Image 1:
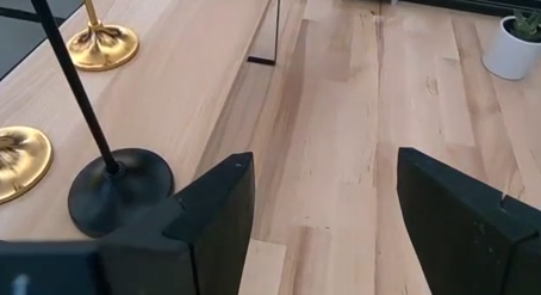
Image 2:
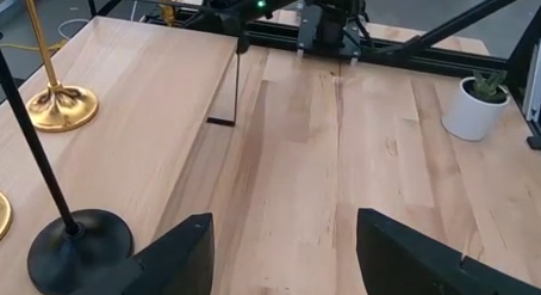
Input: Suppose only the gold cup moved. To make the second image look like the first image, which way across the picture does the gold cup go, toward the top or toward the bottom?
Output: Toward the top.
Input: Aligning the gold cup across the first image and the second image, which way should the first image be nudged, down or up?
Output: Down.
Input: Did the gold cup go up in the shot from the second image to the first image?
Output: Yes.
